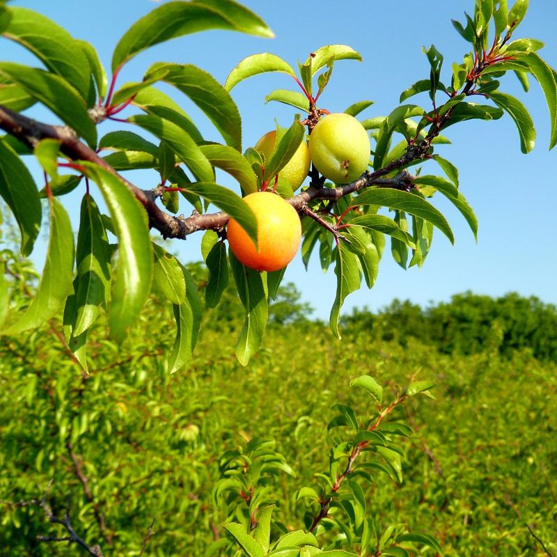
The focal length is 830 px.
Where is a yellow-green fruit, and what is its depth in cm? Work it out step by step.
Pixel: (340, 147)
Edges: (332, 114), (347, 183)
Apparent span = sqrt((347 - 332)^2 + (183 - 114)^2) = 71 px
Actual span ≈ 2.8 cm
Depth = focal length * actual span / apparent span = 830 * 2.8 / 71 = 32.7 cm
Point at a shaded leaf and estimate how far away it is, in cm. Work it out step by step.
Pixel: (91, 267)
Edges: (83, 332), (92, 198)
Apparent span = sqrt((92 - 83)^2 + (332 - 198)^2) = 134 px
Actual span ≈ 4.5 cm
Depth = focal length * actual span / apparent span = 830 * 4.5 / 134 = 27.9 cm
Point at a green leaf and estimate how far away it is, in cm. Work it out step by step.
Pixel: (128, 250)
Edges: (115, 176), (122, 338)
Apparent span = sqrt((122 - 115)^2 + (338 - 176)^2) = 162 px
Actual span ≈ 4.5 cm
Depth = focal length * actual span / apparent span = 830 * 4.5 / 162 = 23.1 cm
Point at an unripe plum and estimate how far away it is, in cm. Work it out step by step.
Pixel: (267, 233)
Edges: (255, 269), (279, 196)
Apparent span = sqrt((279 - 255)^2 + (269 - 196)^2) = 77 px
Actual span ≈ 2.7 cm
Depth = focal length * actual span / apparent span = 830 * 2.7 / 77 = 29.1 cm
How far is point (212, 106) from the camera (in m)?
0.261
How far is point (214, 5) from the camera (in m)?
0.231
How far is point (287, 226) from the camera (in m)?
0.290
